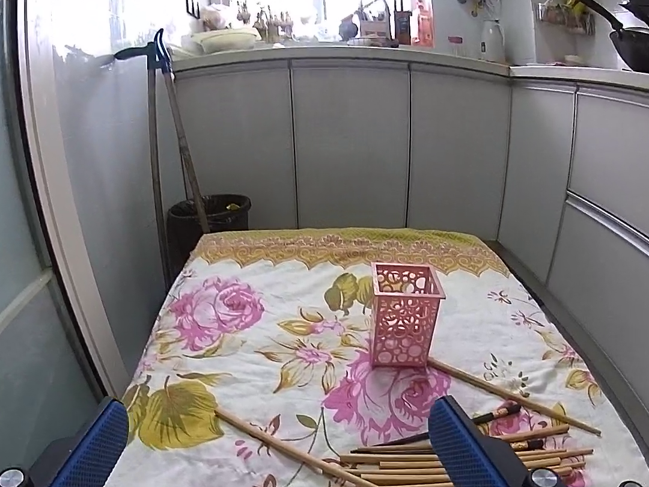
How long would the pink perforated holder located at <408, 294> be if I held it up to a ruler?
4.8 in.
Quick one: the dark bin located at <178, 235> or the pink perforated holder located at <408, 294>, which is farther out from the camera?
The dark bin.
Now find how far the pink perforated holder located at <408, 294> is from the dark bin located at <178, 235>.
33.1 in.
